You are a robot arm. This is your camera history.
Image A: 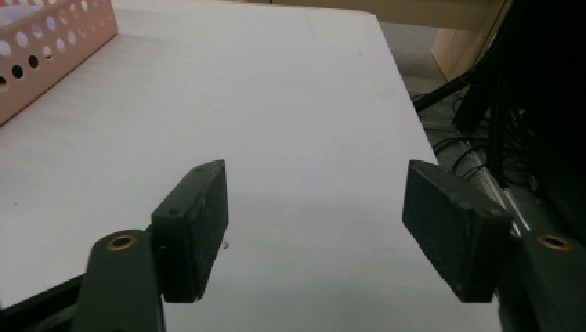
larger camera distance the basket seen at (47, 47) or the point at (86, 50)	The point at (86, 50).
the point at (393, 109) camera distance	22.4 centimeters.
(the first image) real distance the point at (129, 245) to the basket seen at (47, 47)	23.3 centimeters.
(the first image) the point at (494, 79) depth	112.0 centimeters.
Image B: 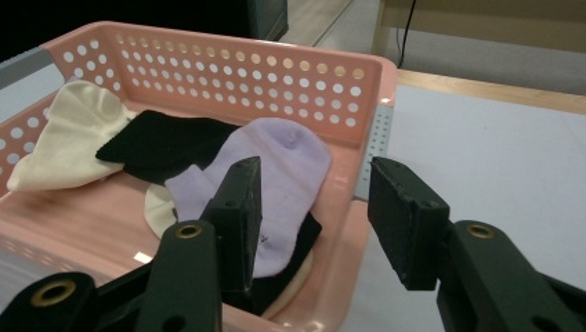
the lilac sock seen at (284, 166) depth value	24.0 centimeters.
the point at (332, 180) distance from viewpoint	25.0 centimeters.
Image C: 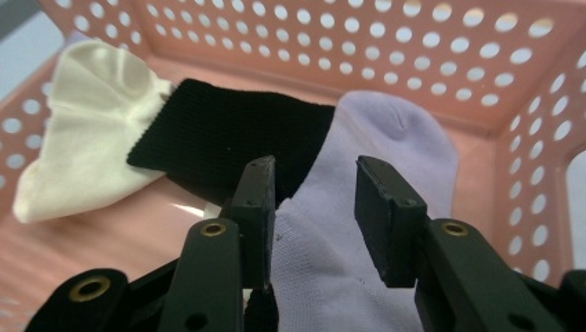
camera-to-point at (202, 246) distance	6.4 centimeters.
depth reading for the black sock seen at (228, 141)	17.0 centimeters.
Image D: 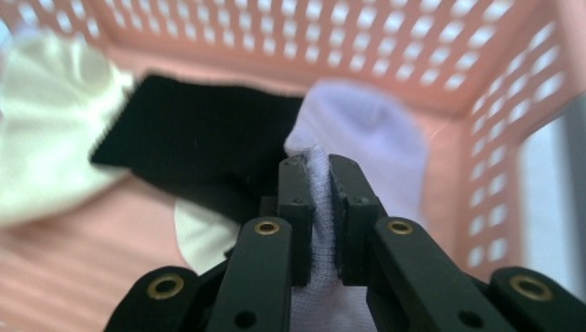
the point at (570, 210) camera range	16.4 centimeters.
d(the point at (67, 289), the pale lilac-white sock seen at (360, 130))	17.9 centimeters.
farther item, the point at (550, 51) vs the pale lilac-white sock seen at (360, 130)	The pale lilac-white sock seen at (360, 130).
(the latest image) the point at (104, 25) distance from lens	22.5 centimeters.
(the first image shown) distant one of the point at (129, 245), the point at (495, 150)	The point at (495, 150).
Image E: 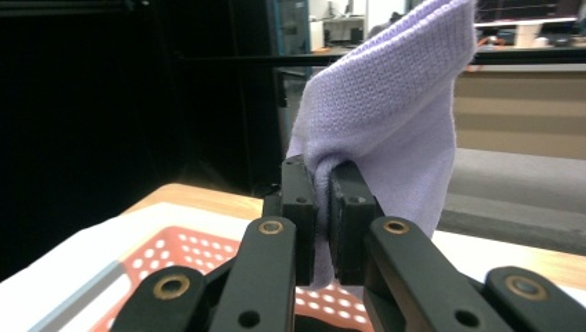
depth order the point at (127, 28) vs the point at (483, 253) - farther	The point at (127, 28).
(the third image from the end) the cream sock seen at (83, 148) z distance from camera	16.0 centimeters.
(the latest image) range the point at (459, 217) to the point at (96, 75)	167.9 centimeters.
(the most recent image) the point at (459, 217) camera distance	147.7 centimeters.
